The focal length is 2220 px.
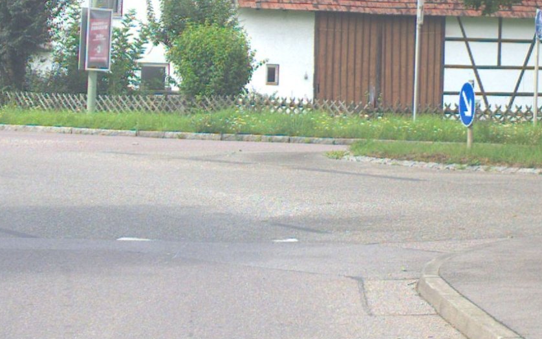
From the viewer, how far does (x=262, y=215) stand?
2063cm

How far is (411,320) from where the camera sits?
13.0 m

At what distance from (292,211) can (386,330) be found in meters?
8.63

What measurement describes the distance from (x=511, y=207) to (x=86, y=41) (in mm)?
33711

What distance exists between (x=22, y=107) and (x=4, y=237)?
2637 cm

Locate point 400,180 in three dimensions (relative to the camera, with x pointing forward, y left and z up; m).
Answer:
(25.77, -1.50, -0.13)

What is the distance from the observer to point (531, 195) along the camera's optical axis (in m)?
23.6

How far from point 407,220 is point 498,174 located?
725 centimetres

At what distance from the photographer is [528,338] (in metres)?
11.3

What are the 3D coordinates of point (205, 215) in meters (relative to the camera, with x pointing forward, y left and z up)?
(20.52, 0.61, -0.42)

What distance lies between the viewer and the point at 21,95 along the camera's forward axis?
52.4 metres

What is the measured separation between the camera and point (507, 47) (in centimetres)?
7086

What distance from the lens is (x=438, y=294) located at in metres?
14.2

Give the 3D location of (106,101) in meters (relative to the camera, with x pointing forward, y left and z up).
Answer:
(50.47, 3.76, 1.53)

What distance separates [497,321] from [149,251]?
5.39 meters

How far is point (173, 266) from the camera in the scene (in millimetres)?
15863

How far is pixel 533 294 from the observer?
13.1m
